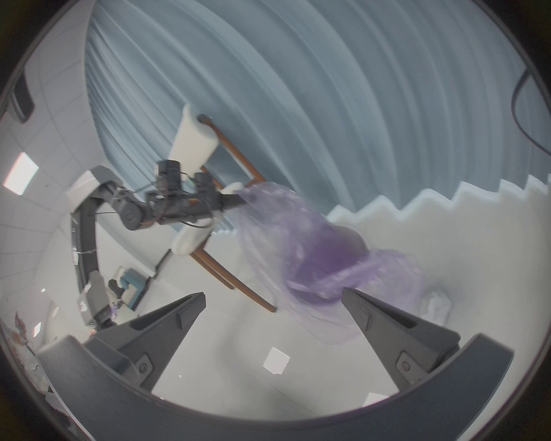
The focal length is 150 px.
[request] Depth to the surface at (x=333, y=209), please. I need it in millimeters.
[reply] 717 millimeters.
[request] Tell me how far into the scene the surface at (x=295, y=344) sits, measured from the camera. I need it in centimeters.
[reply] 41.8 centimeters.
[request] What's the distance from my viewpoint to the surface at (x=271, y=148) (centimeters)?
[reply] 54.2 centimeters.
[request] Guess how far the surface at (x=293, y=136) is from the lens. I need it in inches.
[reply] 21.4 inches.
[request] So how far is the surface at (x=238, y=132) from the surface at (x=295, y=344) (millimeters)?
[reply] 883 millimeters.
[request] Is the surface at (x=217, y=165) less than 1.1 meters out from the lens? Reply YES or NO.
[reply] YES.
